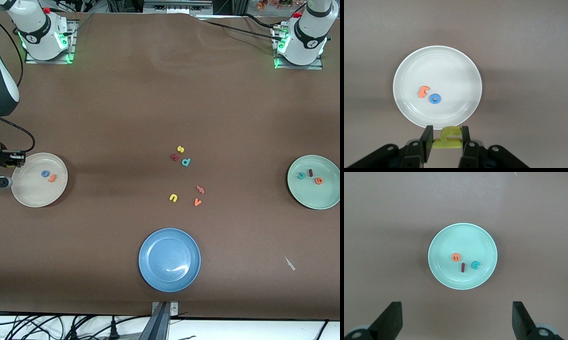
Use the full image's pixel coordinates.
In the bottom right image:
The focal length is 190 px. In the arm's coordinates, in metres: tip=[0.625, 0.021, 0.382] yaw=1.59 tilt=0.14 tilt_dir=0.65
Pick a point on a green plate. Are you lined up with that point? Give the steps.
Green plate: pixel (458, 235)
Going straight down, the gripper lands at: (455, 230)
Offset right in the image: about 0.009 m
Offset up in the image: about -0.012 m
Image right, in the arm's axes = (cos(yaw), sin(yaw)) = (cos(1.59), sin(1.59)) = (-0.019, 1.000)
Image up, in the arm's axes = (-sin(yaw), cos(yaw)) = (-1.000, -0.019)
Move = offset right * image right + offset up * image up = 0.009 * (-0.019, 1.000) + (-0.012) * (-1.000, -0.019) = (0.012, 0.009) m
Target = tip + move = (0.625, 0.021) + (0.012, 0.009) = (0.637, 0.030) m
Distance to move = sqrt(0.012^2 + 0.009^2) = 0.015 m
Lined up (within 0.02 m)? 0.015 < 0.02, so yes
